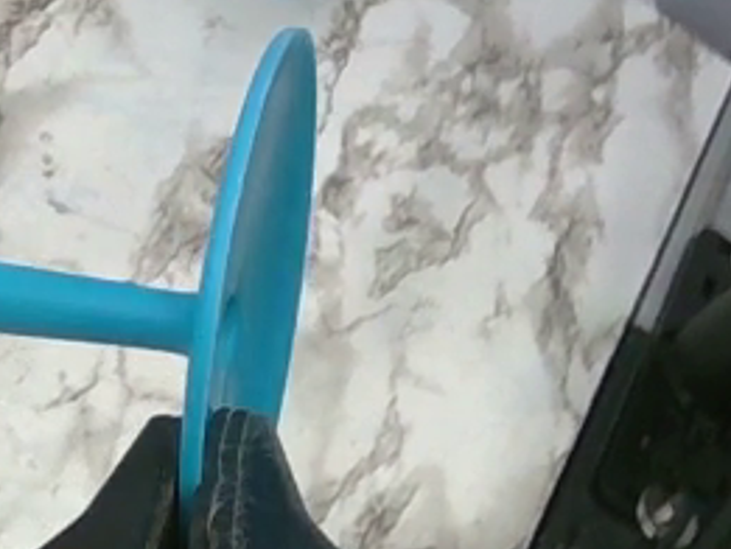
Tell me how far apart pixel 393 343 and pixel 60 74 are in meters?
0.195

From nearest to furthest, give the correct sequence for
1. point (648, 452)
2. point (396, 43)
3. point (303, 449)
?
point (303, 449) → point (648, 452) → point (396, 43)

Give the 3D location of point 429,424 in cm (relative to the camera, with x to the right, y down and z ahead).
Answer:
(2.7, 6.6, 53.6)

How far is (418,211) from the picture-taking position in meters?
0.601

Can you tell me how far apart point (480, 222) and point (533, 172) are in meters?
0.056

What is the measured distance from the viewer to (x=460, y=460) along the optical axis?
0.533 m

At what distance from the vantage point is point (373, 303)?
1.833 feet

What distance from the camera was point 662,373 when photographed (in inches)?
23.73

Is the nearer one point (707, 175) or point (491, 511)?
point (491, 511)

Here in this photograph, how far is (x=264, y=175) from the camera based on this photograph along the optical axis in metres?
0.149

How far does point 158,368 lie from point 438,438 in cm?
12.8

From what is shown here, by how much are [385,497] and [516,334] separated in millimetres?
120

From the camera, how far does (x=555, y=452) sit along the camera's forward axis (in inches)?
22.01

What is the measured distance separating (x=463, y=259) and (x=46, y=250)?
8.12 inches

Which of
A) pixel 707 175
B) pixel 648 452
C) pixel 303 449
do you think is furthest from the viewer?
pixel 707 175

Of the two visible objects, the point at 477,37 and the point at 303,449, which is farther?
the point at 477,37

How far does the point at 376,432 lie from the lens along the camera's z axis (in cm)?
52.1

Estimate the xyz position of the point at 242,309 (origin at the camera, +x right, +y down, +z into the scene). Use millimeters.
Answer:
(-16, 4, 152)

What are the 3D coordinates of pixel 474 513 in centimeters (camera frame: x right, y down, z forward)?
(4.5, 10.2, 52.2)

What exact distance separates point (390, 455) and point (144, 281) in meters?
0.128

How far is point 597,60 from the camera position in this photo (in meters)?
0.729

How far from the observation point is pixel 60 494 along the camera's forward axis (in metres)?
0.444
